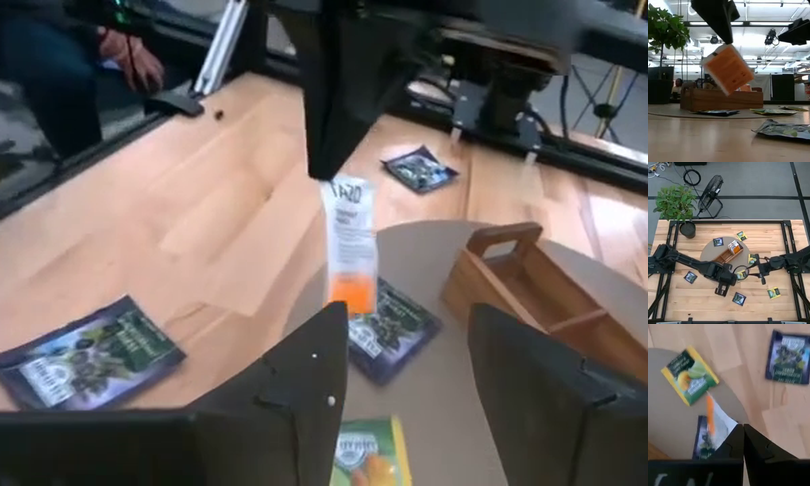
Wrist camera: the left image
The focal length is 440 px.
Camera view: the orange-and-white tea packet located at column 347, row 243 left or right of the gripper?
Left.
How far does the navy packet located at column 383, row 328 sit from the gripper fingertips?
About 19.5cm.
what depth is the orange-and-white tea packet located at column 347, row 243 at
About 22.6cm.
